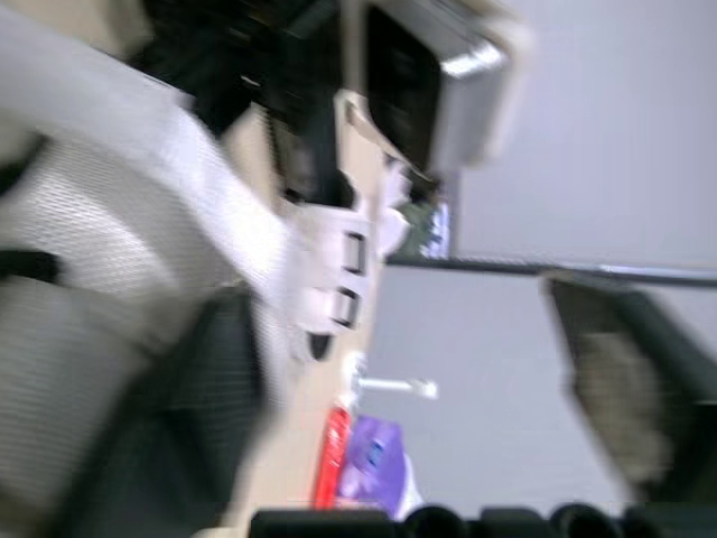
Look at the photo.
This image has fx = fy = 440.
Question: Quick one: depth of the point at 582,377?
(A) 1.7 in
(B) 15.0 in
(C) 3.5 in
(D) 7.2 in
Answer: (C) 3.5 in

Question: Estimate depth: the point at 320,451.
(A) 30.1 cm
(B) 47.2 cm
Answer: (B) 47.2 cm

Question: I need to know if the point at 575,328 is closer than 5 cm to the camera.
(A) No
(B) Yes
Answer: (A) No

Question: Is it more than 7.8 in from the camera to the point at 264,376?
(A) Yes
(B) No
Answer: (B) No

